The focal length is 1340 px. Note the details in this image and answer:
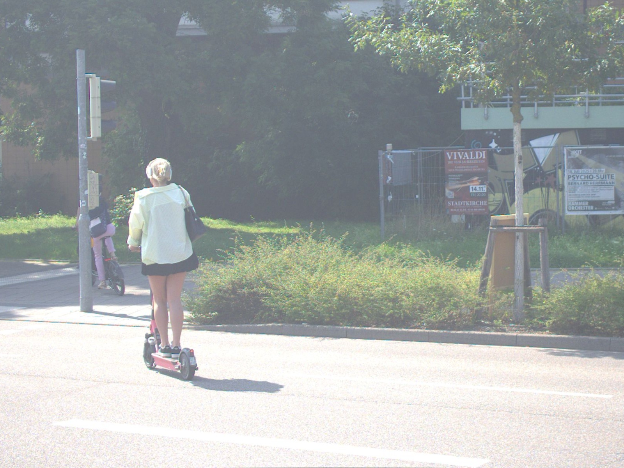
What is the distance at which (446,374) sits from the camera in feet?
39.4

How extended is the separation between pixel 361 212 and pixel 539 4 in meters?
18.9

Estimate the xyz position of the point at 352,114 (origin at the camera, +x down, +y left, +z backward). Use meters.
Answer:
(-2.55, -0.88, -28.70)

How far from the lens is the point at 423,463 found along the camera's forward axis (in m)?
7.96

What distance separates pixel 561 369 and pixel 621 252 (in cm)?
979

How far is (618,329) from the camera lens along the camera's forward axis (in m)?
14.0

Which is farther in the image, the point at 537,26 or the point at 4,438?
the point at 537,26

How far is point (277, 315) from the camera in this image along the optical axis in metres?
15.9

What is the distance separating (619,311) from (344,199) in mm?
20319

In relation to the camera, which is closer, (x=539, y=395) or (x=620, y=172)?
(x=539, y=395)

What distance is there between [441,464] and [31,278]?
1610cm

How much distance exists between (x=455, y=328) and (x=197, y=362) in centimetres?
419

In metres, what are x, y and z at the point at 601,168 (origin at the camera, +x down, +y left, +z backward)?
(-1.15, -5.13, -23.61)

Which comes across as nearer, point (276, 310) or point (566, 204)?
point (276, 310)

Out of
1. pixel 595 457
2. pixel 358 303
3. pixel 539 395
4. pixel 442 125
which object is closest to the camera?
pixel 595 457

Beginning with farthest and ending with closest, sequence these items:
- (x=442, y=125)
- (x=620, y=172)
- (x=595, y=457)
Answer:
(x=442, y=125)
(x=620, y=172)
(x=595, y=457)

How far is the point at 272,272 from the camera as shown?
1610 cm

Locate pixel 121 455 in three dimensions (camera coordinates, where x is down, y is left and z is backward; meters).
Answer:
(1.35, 1.17, -8.22)

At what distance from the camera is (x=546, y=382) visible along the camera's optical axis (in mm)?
11539

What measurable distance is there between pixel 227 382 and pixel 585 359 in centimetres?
378

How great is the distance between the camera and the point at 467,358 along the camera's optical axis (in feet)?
43.4

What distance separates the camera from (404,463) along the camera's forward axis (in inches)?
314

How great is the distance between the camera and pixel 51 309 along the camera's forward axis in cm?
1856
